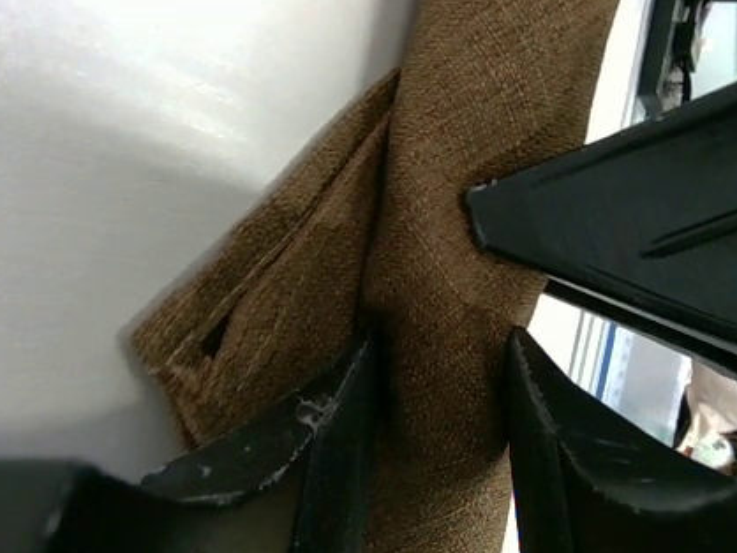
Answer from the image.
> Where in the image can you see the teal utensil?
There isn't a teal utensil in this view.
> Which is farther away in this picture, point (563,457) or point (244,34)?
Point (244,34) is the farther one.
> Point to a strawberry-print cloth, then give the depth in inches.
This image doesn't seem to have a strawberry-print cloth in it.
> Along the viewing direction, how far away is the napkin at (519,39)? A rough figure will do.
Approximately 5 inches.
